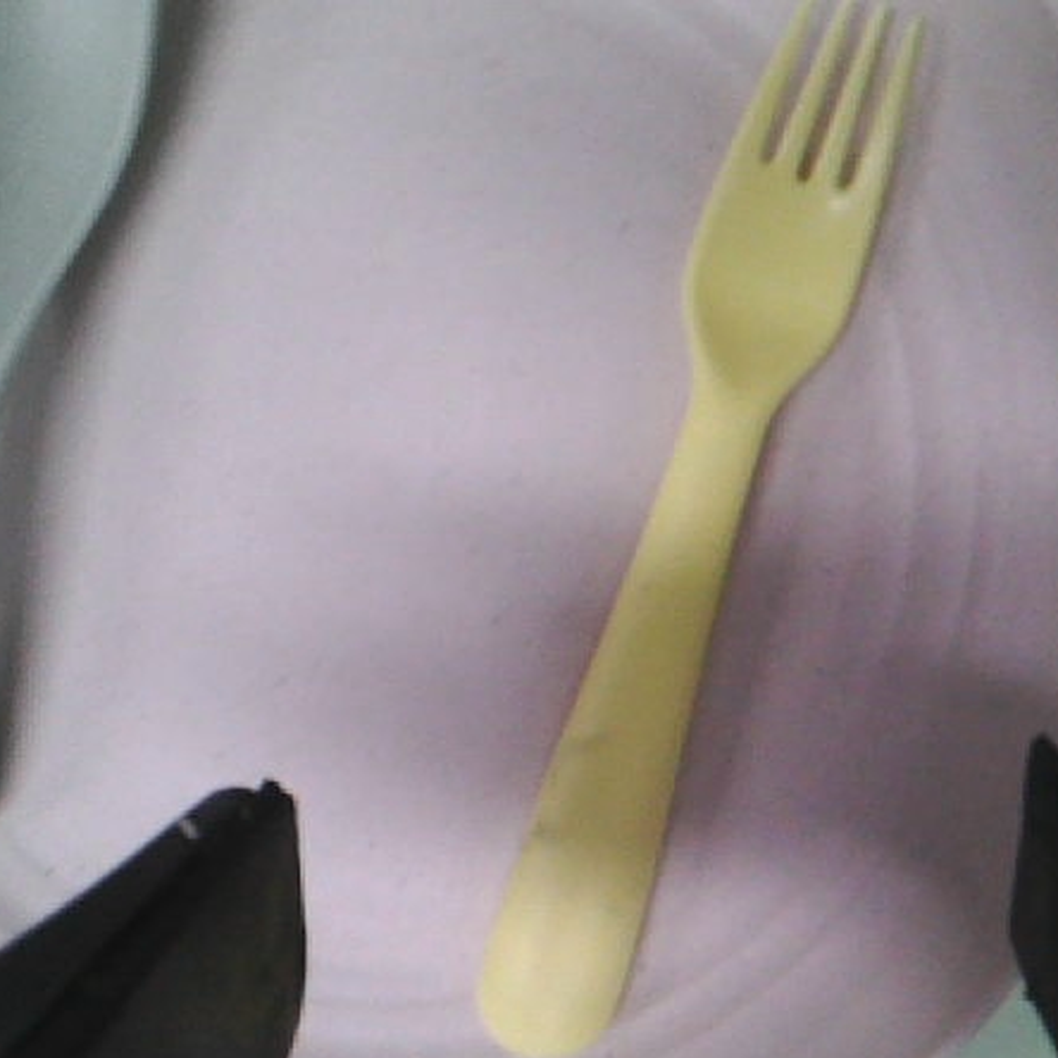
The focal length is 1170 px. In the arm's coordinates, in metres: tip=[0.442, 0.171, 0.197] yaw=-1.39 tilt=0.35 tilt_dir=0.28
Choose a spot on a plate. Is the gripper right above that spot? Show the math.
Plate: pixel (337, 439)
Where the gripper would land: (669, 744)
Error right in the image: about -0.052 m
Error up in the image: about 0.049 m
Image right, in the arm's axes = (cos(yaw), sin(yaw)) = (cos(-1.39), sin(-1.39)) = (0.180, -0.984)
Image up, in the arm's axes = (-sin(yaw), cos(yaw)) = (0.984, 0.180)
Move = error right * image right + error up * image up = -0.052 * (0.180, -0.984) + 0.049 * (0.984, 0.180) = (0.039, 0.060) m
New position = tip + move = (0.442, 0.171) + (0.039, 0.060) = (0.481, 0.231) m
Length of the move = sqrt(0.039^2 + 0.060^2) = 0.072 m
Lined up (within 0.02 m)? 0.072 >= 0.02, so no
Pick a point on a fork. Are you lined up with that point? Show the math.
Fork: pixel (797, 201)
Where the gripper would land: (669, 744)
Error right in the image: about 0.021 m
Error up in the image: about 0.084 m
Image right, in the arm's axes = (cos(yaw), sin(yaw)) = (cos(-1.39), sin(-1.39)) = (0.180, -0.984)
Image up, in the arm's axes = (-sin(yaw), cos(yaw)) = (0.984, 0.180)
Move = error right * image right + error up * image up = 0.021 * (0.180, -0.984) + 0.084 * (0.984, 0.180) = (0.086, -0.006) m
New position = tip + move = (0.442, 0.171) + (0.086, -0.006) = (0.528, 0.165) m
Length of the move = sqrt(0.086^2 + (-0.006)^2) = 0.086 m
Lined up (within 0.02 m)? 0.086 >= 0.02, so no
